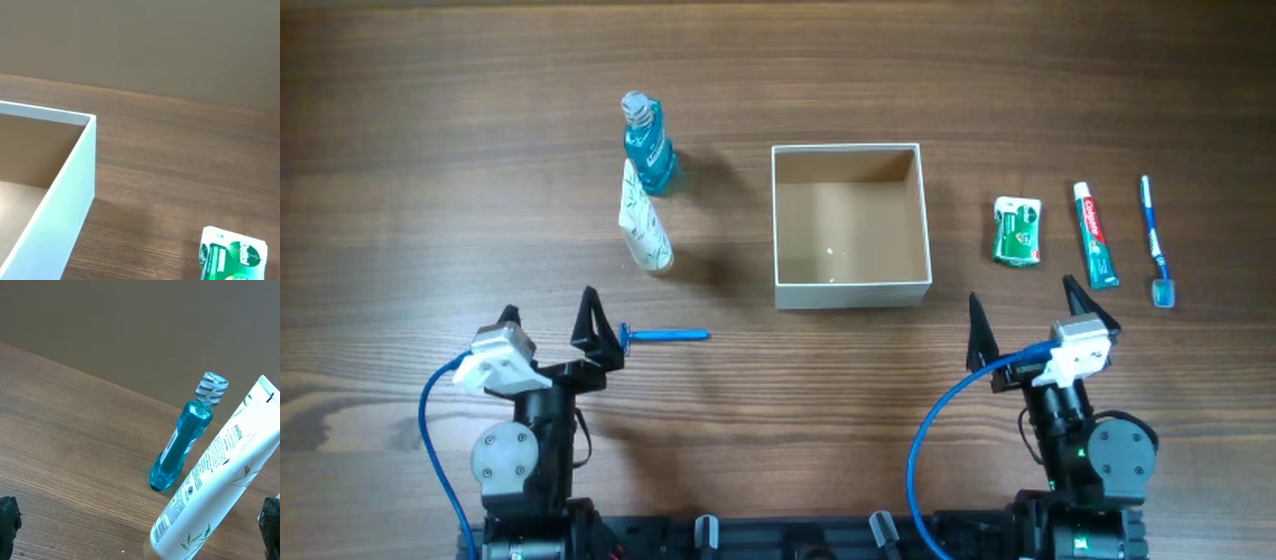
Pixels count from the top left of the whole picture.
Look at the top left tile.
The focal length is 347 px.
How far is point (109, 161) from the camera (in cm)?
44.1
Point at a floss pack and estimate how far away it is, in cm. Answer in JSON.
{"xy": [232, 263], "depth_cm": 27.6}
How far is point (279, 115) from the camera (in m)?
0.60
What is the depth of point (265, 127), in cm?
55.9
